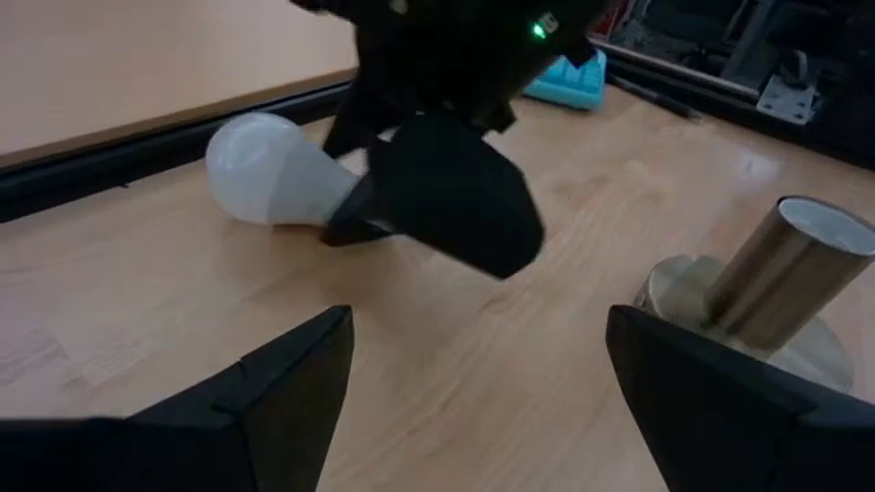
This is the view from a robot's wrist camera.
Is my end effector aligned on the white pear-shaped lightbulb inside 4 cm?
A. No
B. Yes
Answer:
A. No
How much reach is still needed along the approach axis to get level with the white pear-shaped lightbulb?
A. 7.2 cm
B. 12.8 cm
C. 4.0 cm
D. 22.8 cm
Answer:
B. 12.8 cm
